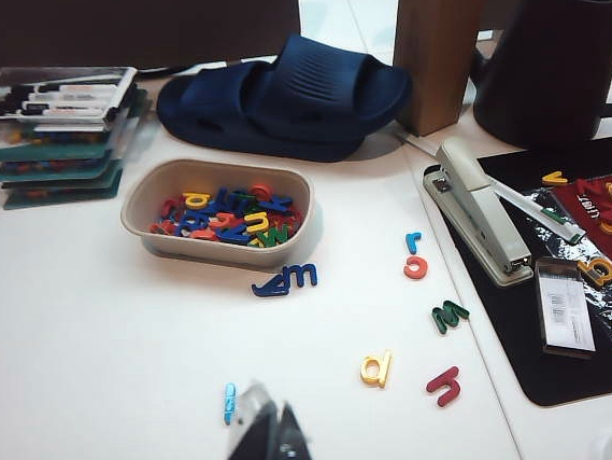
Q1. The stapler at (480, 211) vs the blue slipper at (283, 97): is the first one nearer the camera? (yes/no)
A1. yes

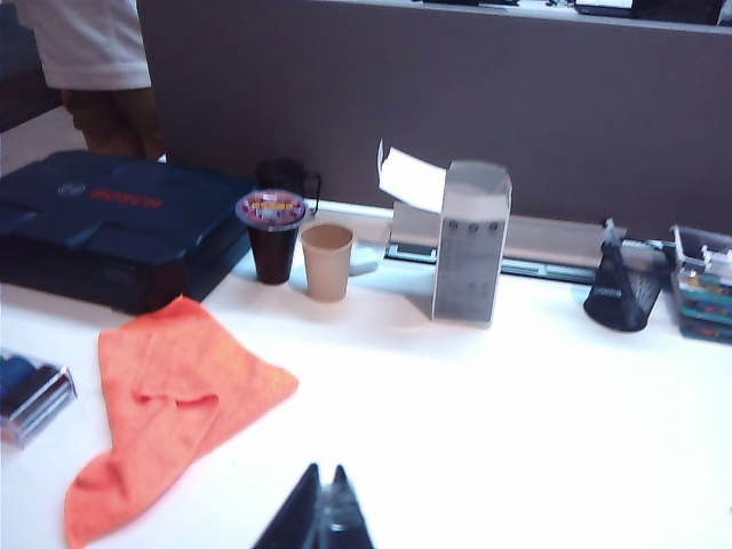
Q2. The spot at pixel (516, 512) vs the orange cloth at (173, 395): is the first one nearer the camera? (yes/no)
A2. yes

